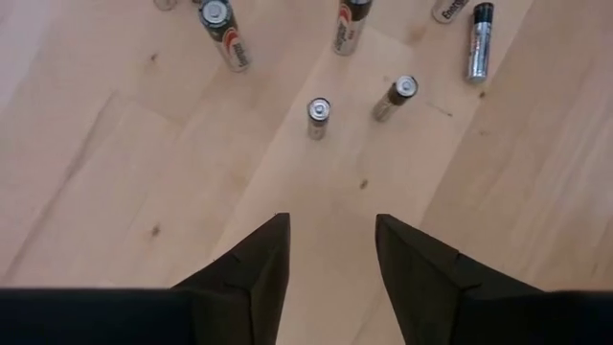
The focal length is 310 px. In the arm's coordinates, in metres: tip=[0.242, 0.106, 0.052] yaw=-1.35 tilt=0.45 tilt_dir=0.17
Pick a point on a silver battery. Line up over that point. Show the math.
Silver battery: at (318, 109)
Spot straight below the gripper: (326, 222)
Error right in the image ≈ -0.006 m
Error up in the image ≈ 0.047 m
Image right, in the arm's axes = (cos(yaw), sin(yaw)) = (cos(-1.35), sin(-1.35)) = (0.219, -0.976)
Image up, in the arm's axes = (-sin(yaw), cos(yaw)) = (0.976, 0.219)
Move = error right · image right + error up · image up = -0.006 · (0.219, -0.976) + 0.047 · (0.976, 0.219) = (0.045, 0.016) m
New position = tip + move = (0.242, 0.106) + (0.045, 0.016) = (0.287, 0.122) m
Distance to move = √(0.045² + 0.016²) = 0.048 m
Lined up already (within 0.02 m)? 0.048 ≥ 0.02, so no
